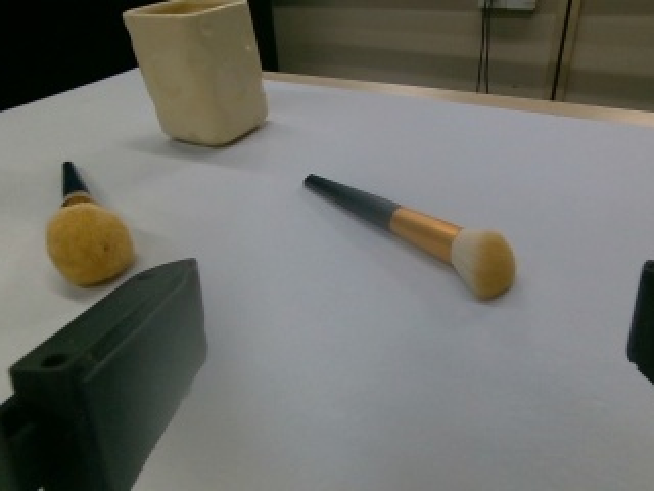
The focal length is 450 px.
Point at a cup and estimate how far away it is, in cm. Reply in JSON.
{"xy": [191, 35], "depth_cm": 33.6}
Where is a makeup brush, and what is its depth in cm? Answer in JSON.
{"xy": [88, 240], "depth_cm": 23.5}
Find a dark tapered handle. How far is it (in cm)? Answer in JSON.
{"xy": [370, 207], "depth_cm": 27.7}
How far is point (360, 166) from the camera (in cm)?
35.0
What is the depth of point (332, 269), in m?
0.250
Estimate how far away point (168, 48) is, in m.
0.345
